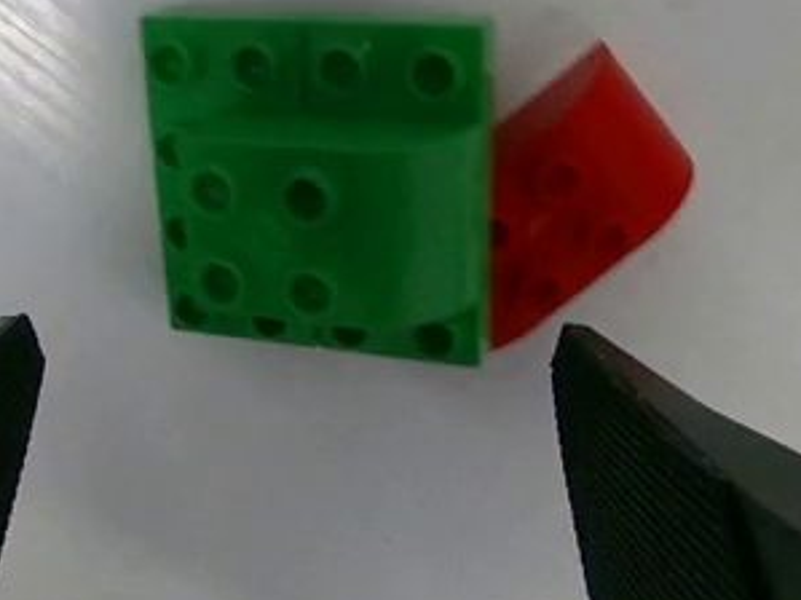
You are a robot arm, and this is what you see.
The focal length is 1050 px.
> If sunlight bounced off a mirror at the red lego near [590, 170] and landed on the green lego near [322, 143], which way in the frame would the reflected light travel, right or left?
left
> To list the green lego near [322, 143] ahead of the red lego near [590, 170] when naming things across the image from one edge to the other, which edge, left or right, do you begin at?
left
